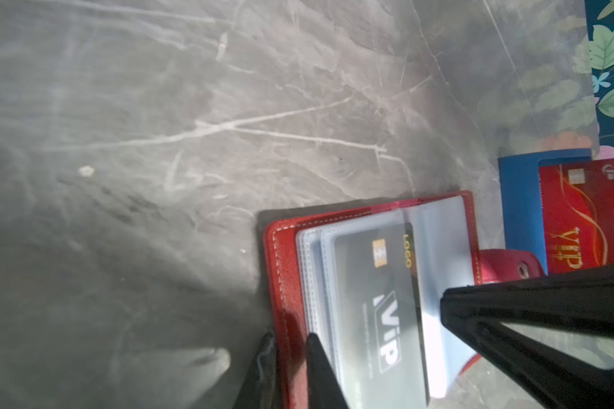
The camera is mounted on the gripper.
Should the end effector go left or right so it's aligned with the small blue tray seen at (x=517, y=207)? right
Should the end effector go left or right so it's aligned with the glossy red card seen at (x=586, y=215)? right
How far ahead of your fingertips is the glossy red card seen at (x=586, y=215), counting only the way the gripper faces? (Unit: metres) 0.105
